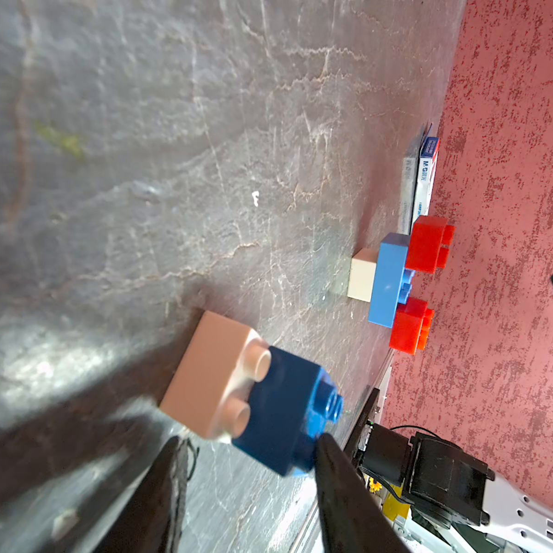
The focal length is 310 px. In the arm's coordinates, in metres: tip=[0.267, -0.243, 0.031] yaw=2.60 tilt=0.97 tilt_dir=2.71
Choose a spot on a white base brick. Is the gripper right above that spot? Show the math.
White base brick: pixel (363, 275)
Where the gripper would land: (249, 451)
Offset right in the image ≈ 0.183 m
Offset up in the image ≈ -0.010 m (measured in the arm's xy plane; from this camera angle, the point appears above the landing spot)
Image right, in the arm's axes = (cos(yaw), sin(yaw)) = (cos(2.60), sin(2.60)) = (-0.857, 0.516)
Image up, in the arm's axes = (-sin(yaw), cos(yaw)) = (-0.516, -0.857)
Move = offset right · image right + offset up · image up = 0.183 · (-0.857, 0.516) + (-0.010) · (-0.516, -0.857) = (-0.152, 0.103) m
Goal = tip + move = (0.267, -0.243) + (-0.152, 0.103) = (0.115, -0.140) m
Distance to move = √((-0.152)² + 0.103²) = 0.184 m
Lined up (within 0.02 m)? 0.184 ≥ 0.02, so no
